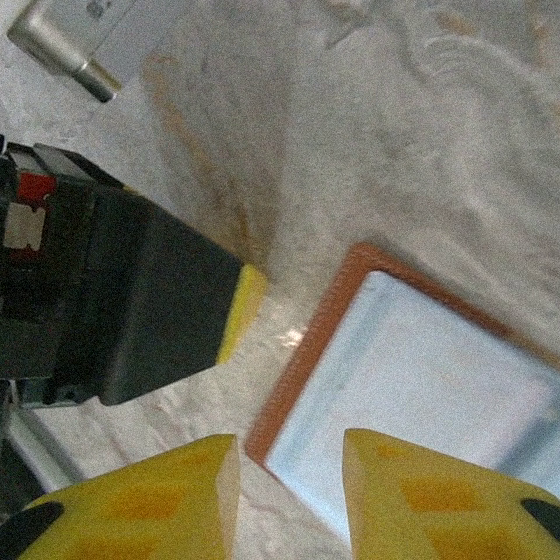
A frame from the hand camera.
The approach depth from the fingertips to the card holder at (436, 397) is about 0.06 m.
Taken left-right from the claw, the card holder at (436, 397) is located 0.05 m right.
